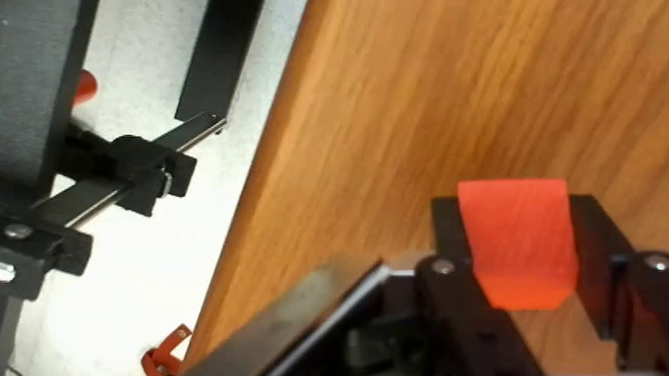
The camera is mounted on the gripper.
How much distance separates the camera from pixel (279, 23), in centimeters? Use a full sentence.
Pixel (279, 23) sits 87.6cm from the camera.

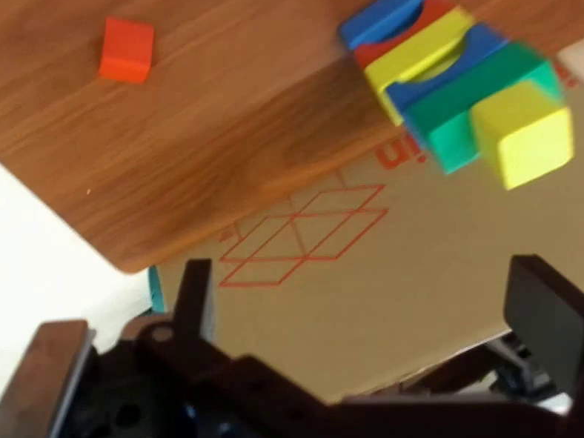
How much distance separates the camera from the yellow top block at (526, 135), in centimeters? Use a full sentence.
The yellow top block at (526, 135) sits 23.7cm from the camera.

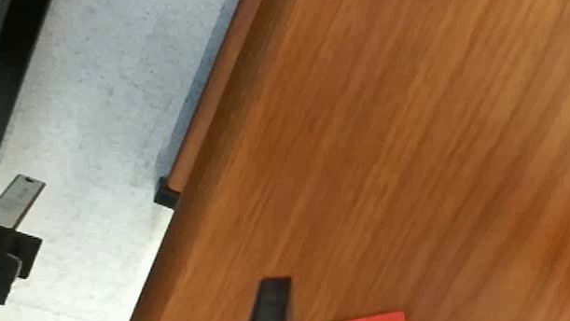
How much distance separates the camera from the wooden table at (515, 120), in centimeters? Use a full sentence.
The wooden table at (515, 120) sits 24.4cm from the camera.

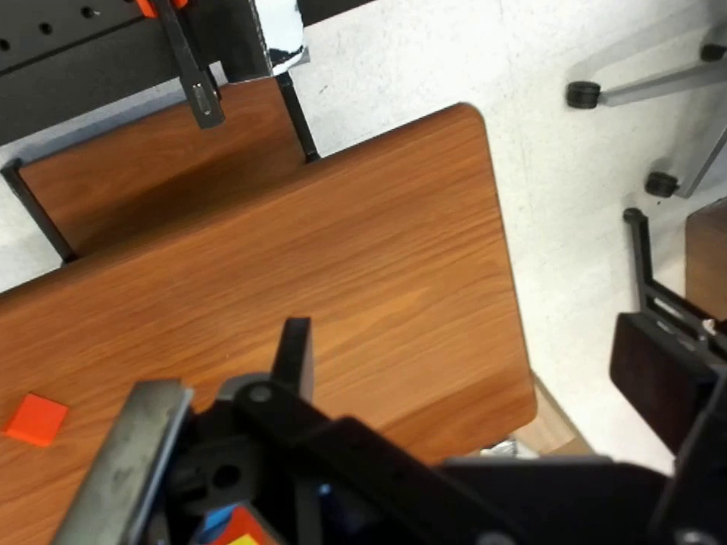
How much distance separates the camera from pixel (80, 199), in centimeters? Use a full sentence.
Pixel (80, 199) sits 91.8cm from the camera.

